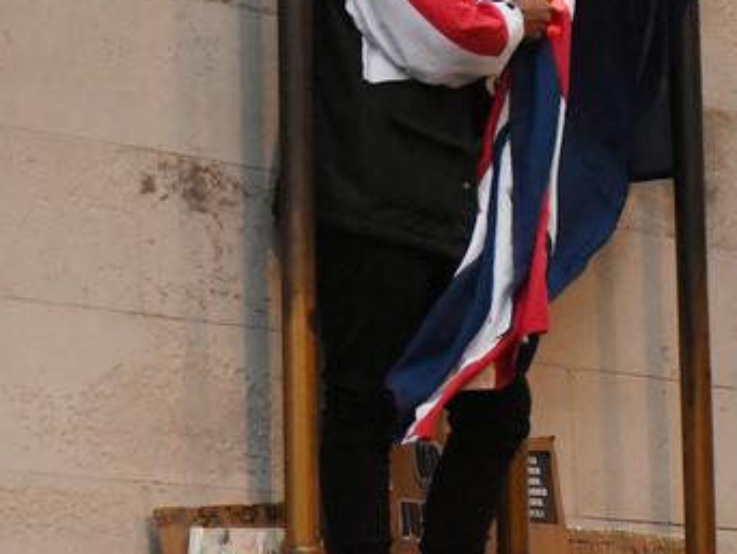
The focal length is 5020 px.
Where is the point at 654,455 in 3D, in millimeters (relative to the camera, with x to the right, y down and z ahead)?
(847, 531, 14889)

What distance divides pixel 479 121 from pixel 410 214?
616 mm

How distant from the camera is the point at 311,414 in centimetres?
1270

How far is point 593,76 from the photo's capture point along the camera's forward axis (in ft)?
48.1

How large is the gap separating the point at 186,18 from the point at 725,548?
2871 mm

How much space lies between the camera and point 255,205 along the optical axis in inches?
524

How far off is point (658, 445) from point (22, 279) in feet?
10.3

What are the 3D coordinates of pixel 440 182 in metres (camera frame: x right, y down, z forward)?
(0.19, -0.25, 13.10)

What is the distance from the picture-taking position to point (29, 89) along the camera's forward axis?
1253 centimetres

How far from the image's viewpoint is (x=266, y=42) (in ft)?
44.2

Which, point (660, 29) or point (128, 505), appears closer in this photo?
point (128, 505)

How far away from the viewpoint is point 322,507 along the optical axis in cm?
1307

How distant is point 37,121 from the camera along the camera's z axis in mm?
12528

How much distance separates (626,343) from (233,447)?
7.05ft

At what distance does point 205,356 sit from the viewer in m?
13.0

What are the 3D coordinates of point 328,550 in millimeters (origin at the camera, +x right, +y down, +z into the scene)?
(-104, 715, 13115)

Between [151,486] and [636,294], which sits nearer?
[151,486]

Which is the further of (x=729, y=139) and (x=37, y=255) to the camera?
(x=729, y=139)

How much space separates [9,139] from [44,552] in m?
1.03

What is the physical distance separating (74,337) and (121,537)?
1.69 feet

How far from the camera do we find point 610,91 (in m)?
14.7
